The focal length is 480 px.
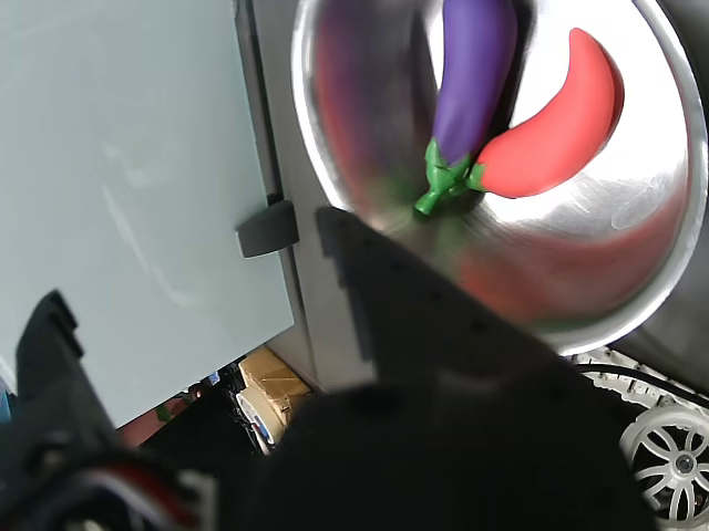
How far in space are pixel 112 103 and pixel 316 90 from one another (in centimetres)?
23.9

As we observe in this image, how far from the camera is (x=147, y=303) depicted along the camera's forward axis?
48.2 centimetres

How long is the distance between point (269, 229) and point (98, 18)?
0.995ft

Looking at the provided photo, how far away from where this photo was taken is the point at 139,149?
16.30 inches

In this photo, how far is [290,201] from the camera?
52.3 centimetres

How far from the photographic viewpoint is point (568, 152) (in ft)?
0.724

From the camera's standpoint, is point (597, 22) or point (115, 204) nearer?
point (597, 22)

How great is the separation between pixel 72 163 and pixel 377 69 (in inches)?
11.41

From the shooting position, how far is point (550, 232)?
27.0cm

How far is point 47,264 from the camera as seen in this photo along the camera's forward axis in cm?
38.8

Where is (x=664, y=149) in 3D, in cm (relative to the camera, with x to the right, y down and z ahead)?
(16.9, -6.3, 19.6)

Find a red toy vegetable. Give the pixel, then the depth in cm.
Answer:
[559,122], 21.6 cm

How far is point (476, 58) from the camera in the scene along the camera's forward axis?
0.751 ft

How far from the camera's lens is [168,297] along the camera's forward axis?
497mm

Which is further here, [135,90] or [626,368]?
[135,90]

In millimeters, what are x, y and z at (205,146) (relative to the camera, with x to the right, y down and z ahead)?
(-140, -125, 460)

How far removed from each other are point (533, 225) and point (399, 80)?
0.124 meters

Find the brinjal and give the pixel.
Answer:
(474, 80)

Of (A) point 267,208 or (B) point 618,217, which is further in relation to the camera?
(A) point 267,208
